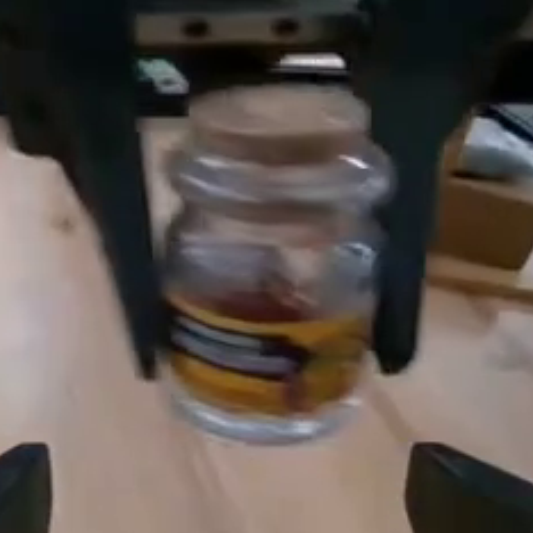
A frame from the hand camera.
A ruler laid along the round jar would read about 6.7 centimeters.
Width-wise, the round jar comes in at 3.7 centimeters.
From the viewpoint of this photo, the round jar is 12.7 centimeters away.
